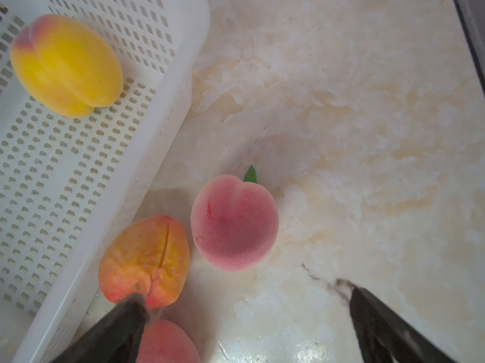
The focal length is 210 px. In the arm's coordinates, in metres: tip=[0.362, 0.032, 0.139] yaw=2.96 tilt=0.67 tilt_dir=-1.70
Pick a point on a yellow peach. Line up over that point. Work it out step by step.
Yellow peach: pixel (65, 63)
Spot straight below the gripper: (252, 271)
Error right in the image ≈ -0.159 m
Error up in the image ≈ 0.159 m
Image right, in the arm's axes = (cos(yaw), sin(yaw)) = (cos(2.96), sin(2.96)) = (-0.984, 0.181)
Image up, in the arm's axes = (-sin(yaw), cos(yaw)) = (-0.181, -0.984)
Move = error right × image right + error up × image up = -0.159 × (-0.984, 0.181) + 0.159 × (-0.181, -0.984) = (0.128, -0.185) m
Goal = tip + move = (0.362, 0.032) + (0.128, -0.185) = (0.490, -0.153) m
Distance to move = √(0.128² + (-0.185)²) = 0.225 m
Already lined up (within 0.02 m)? 0.225 ≥ 0.02, so no
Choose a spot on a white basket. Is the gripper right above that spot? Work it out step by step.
White basket: pixel (53, 177)
Spot straight below the gripper: (252, 271)
Error right in the image ≈ -0.219 m
Error up in the image ≈ 0.082 m
Image right, in the arm's axes = (cos(yaw), sin(yaw)) = (cos(2.96), sin(2.96)) = (-0.984, 0.181)
Image up, in the arm's axes = (-sin(yaw), cos(yaw)) = (-0.181, -0.984)
Move = error right × image right + error up × image up = -0.219 × (-0.984, 0.181) + 0.082 × (-0.181, -0.984) = (0.201, -0.120) m
Goal = tip + move = (0.362, 0.032) + (0.201, -0.120) = (0.563, -0.088) m
Distance to move = √(0.201² + (-0.120)²) = 0.234 m
Lined up (within 0.02 m)? 0.234 ≥ 0.02, so no
